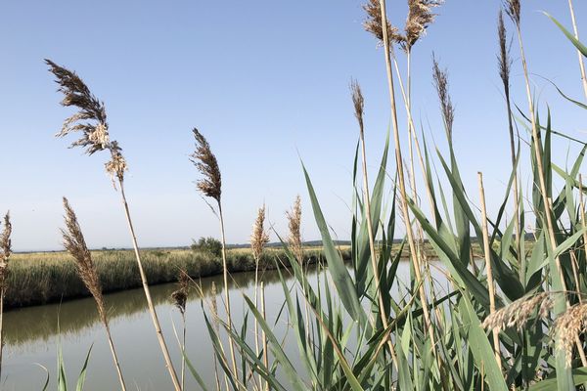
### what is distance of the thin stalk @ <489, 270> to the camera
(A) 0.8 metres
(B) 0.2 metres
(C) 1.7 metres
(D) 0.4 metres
C

